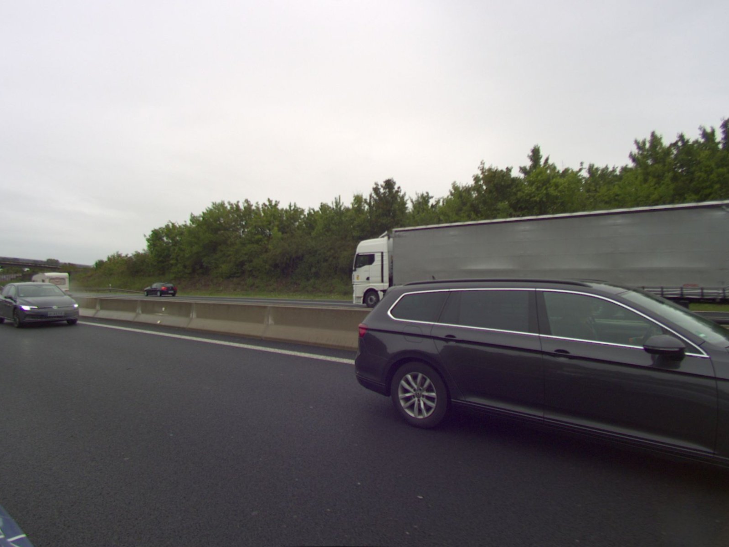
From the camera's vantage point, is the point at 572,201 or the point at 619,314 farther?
the point at 572,201

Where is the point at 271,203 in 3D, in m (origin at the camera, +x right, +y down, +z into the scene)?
(-10.66, -7.71, 51.38)

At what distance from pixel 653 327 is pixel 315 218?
47.2 metres

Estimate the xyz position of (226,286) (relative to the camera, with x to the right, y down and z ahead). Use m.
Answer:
(-15.67, 1.42, 50.83)

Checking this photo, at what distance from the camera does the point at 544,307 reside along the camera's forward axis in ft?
13.0

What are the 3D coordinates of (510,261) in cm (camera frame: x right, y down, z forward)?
(618, -51, 1972)

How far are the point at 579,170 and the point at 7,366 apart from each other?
35173 mm

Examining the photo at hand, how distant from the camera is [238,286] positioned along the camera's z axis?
163 feet

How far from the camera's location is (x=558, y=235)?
1854cm

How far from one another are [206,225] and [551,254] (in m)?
47.2

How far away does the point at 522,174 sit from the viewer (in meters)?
36.4

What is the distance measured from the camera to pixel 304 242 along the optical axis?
46000 millimetres

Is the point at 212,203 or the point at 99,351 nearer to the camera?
the point at 99,351

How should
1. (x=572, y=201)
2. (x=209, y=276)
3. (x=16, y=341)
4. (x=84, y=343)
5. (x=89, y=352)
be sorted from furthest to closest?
(x=209, y=276)
(x=572, y=201)
(x=16, y=341)
(x=84, y=343)
(x=89, y=352)

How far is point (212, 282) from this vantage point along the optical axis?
2092 inches

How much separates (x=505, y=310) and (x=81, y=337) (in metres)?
11.5

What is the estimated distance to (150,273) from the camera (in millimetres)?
63832

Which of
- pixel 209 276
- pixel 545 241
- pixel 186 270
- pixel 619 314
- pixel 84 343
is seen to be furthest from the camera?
pixel 186 270

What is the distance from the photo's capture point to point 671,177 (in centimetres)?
2847

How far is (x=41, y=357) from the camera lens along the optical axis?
28.4ft

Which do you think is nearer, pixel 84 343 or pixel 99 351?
pixel 99 351

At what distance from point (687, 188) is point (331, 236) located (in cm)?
2880

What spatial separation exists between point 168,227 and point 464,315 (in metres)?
70.4
